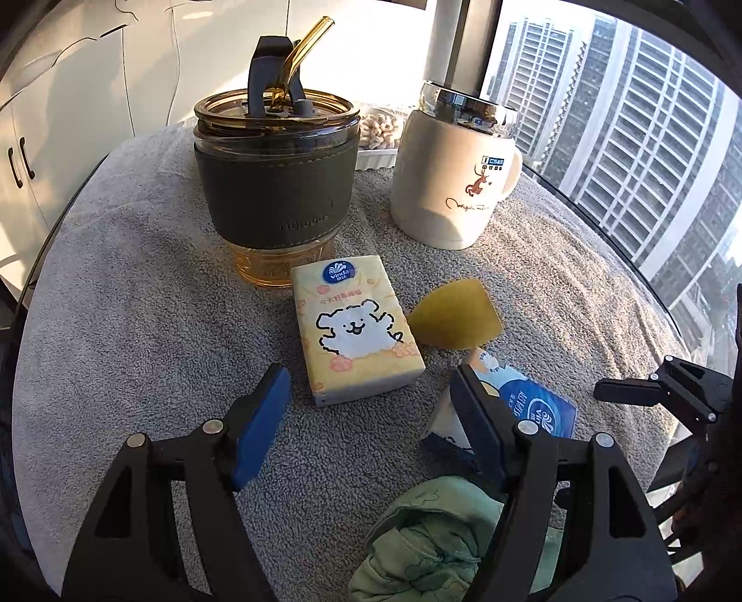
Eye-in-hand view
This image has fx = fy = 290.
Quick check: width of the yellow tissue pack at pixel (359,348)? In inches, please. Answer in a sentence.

I'd put it at 2 inches.

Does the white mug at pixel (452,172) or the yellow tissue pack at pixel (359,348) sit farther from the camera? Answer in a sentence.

That would be the white mug.

